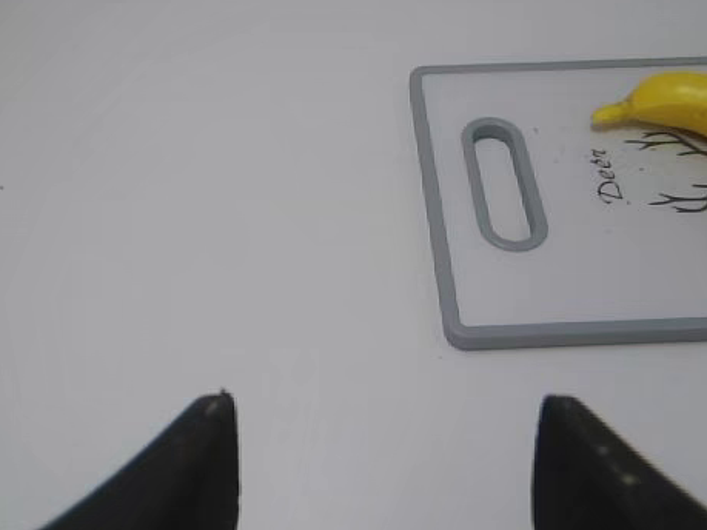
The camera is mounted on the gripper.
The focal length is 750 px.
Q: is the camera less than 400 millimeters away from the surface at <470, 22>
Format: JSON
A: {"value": false}
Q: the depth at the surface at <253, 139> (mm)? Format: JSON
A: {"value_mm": 494}
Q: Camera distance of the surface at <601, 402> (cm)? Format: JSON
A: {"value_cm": 37.4}
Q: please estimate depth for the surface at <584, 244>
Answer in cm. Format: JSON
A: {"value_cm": 42.8}
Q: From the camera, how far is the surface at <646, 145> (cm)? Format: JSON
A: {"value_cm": 47.5}
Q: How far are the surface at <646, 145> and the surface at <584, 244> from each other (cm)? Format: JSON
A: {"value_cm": 9.6}
